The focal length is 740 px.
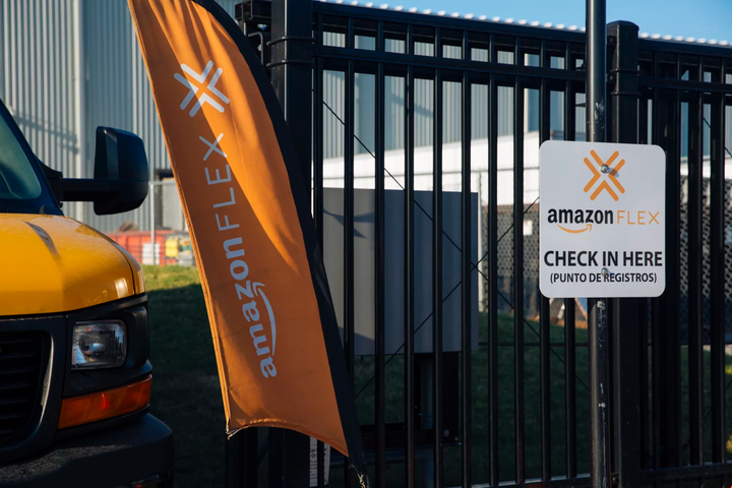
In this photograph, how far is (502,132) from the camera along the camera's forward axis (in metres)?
24.5

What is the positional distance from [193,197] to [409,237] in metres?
1.28

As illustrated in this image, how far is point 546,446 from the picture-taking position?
450 centimetres

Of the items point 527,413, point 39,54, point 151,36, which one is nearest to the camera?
point 151,36

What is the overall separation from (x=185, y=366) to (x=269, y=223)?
5163 millimetres

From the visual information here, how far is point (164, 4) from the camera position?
11.3ft

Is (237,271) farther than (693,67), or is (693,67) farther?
(693,67)

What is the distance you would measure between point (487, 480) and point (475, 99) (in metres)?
18.6

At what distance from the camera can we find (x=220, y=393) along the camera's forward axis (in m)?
7.29

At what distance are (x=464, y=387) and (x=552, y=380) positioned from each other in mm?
4915

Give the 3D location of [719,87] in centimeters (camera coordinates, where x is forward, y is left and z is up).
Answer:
(509, -242, 107)

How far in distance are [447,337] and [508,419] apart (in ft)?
10.5

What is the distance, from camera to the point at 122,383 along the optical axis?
2.85 metres

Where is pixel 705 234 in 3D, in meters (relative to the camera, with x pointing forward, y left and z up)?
(9.59, -4.38, 0.12)

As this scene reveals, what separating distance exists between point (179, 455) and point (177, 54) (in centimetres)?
355

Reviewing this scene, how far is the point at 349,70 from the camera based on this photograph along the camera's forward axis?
4148 millimetres

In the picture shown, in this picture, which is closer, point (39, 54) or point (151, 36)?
point (151, 36)

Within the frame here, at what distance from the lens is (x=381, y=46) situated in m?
4.23

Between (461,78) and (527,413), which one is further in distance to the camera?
(527,413)

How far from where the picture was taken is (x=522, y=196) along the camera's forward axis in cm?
455

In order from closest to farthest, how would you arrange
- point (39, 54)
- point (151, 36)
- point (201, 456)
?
point (151, 36), point (201, 456), point (39, 54)

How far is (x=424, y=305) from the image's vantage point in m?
4.54

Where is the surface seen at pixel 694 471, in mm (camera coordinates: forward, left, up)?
(4910, -2173, -1502)
